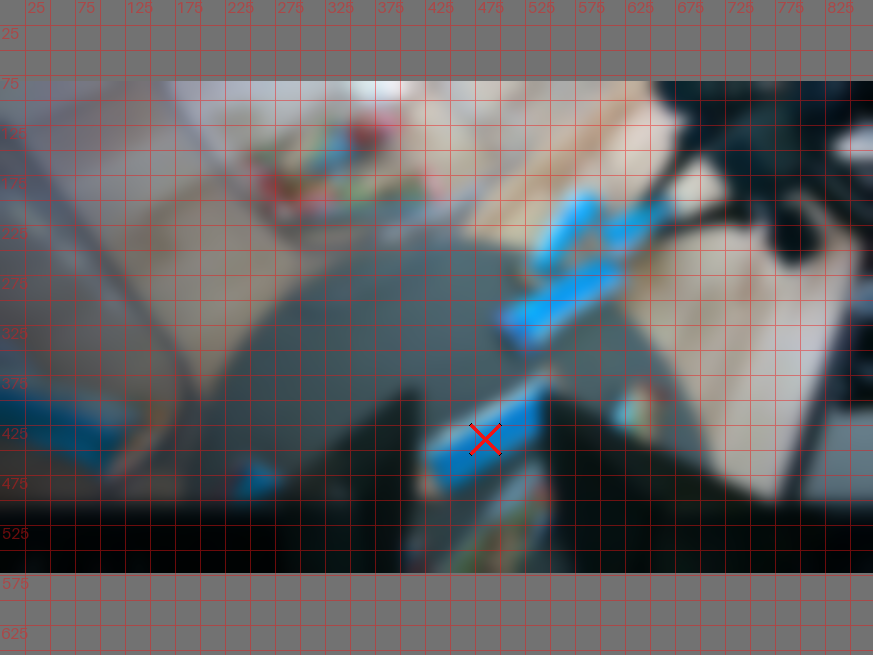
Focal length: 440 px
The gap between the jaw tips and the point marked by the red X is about 7.4 inches.
